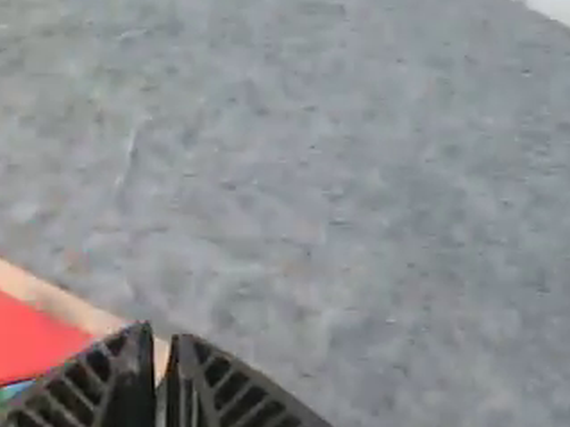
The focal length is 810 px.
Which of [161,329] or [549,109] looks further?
[549,109]

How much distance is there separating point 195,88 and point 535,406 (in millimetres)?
154

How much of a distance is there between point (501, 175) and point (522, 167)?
0.041 ft

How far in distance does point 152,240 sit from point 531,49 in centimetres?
20.9

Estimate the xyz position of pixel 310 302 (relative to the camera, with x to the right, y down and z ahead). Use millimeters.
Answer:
(7, 27, 251)

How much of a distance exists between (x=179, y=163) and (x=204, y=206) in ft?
0.064

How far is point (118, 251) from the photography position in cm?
24.3

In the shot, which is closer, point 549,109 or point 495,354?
point 495,354

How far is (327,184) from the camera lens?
283 mm

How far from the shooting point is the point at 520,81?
352 mm

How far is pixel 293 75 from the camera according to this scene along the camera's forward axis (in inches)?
12.43

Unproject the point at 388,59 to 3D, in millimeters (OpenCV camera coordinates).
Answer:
(42, -63, 339)

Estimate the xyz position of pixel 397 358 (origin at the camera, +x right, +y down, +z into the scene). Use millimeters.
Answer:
(33, 43, 248)

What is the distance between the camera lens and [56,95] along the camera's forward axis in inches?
10.92

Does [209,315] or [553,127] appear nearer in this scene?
[209,315]

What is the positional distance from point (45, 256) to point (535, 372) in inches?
5.98

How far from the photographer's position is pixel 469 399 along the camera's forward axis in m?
0.246

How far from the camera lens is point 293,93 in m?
0.309

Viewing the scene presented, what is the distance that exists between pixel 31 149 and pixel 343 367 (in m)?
0.121

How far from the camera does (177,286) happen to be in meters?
0.241

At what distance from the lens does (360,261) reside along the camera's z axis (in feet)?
0.874
